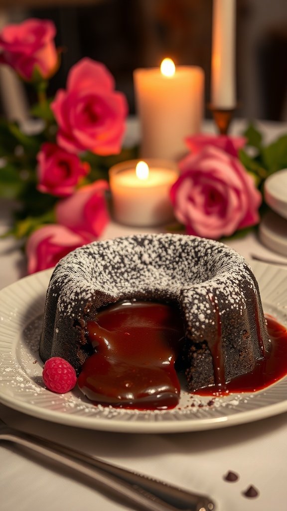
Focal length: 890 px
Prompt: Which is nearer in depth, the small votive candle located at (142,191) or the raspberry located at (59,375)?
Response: the raspberry

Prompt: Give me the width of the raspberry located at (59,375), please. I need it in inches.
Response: 0.6 in

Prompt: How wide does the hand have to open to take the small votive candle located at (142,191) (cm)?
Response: 5.2 cm

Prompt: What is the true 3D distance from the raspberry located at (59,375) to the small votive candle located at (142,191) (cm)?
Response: 23.6 cm

